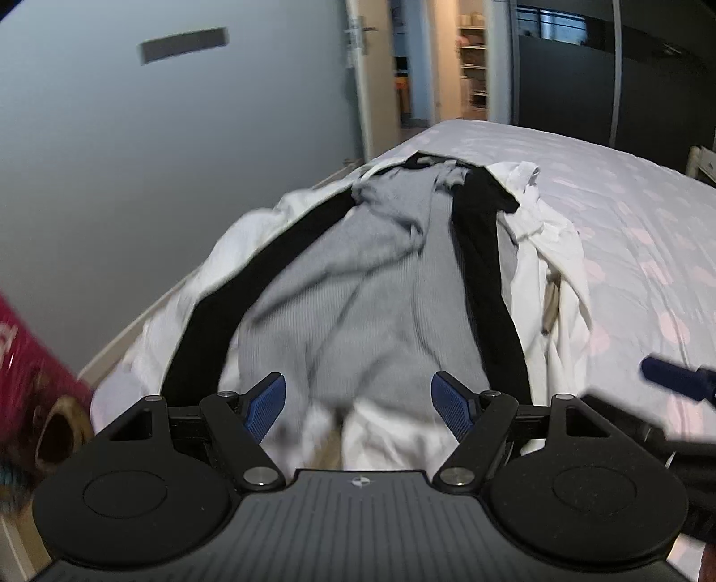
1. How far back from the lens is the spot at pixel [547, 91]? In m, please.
1.722 m, roughly.
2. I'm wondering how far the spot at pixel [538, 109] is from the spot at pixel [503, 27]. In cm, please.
I get 64.8 cm.
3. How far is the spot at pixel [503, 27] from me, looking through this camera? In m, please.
Around 1.532 m.
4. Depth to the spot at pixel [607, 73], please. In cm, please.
Roughly 138.5 cm.
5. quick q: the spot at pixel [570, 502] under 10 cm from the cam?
yes
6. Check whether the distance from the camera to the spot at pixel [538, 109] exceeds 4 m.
no
